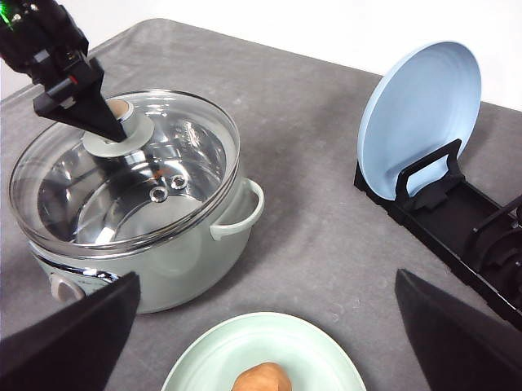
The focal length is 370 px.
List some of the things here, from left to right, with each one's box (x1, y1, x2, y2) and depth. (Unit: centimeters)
gray pot: [10, 90, 264, 313]; 52.0 cm
light green plate: [161, 313, 365, 391]; 38.3 cm
black dish rack: [354, 139, 522, 331]; 45.5 cm
light blue plate: [357, 42, 481, 200]; 47.8 cm

